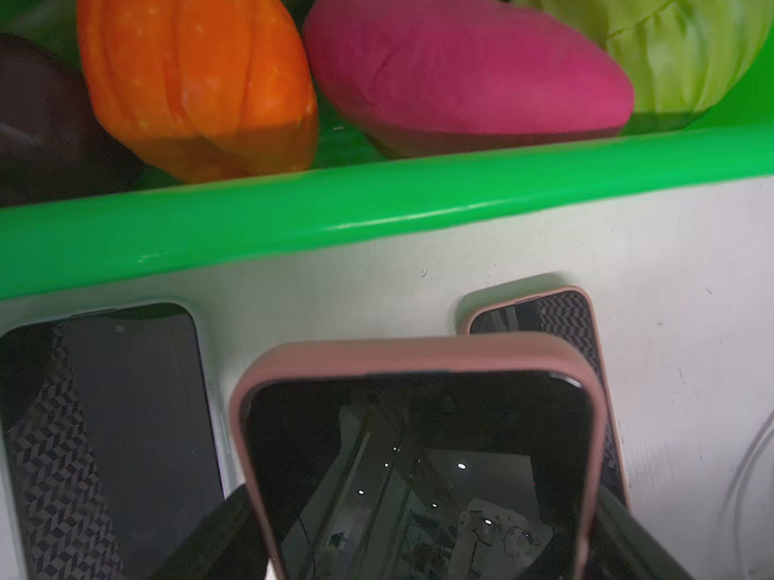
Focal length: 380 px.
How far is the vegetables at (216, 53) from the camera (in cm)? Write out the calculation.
Actual size ≈ 6.2 cm
Endpoints: (83, 69), (302, 43)
Size in the image = √((302 - 83)² + (69 - 43)²) = 221 px
Depth = focal length × actual size / size in the image = 380 × 6.2 / 221 = 10.7 cm
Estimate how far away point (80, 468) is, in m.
0.150
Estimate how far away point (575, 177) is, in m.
0.104
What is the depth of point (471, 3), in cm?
11.7
